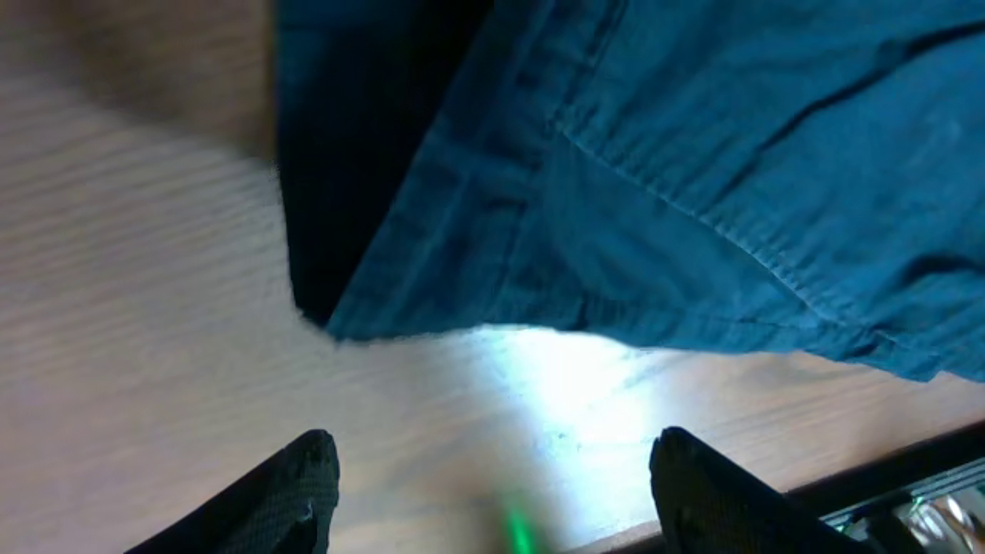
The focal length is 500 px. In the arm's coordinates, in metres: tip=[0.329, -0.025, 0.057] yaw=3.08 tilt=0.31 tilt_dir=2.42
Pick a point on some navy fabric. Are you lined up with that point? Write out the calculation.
Navy fabric: pixel (688, 182)
Where the gripper would land: (438, 262)
Gap right in the image ≈ 0.074 m
Gap up in the image ≈ 0.020 m
Image right, in the arm's axes = (cos(yaw), sin(yaw)) = (cos(3.08), sin(3.08)) = (-0.998, 0.062)
Image up, in the arm's axes = (-sin(yaw), cos(yaw)) = (-0.062, -0.998)
Move = gap right × image right + gap up × image up = 0.074 × (-0.998, 0.062) + 0.020 × (-0.062, -0.998) = (-0.075, -0.015) m
Target = tip + move = (0.329, -0.025) + (-0.075, -0.015) = (0.254, -0.040) m
Distance to move = √((-0.075)² + (-0.015)²) = 0.076 m
Lined up (within 0.02 m)? 0.076 ≥ 0.02, so no
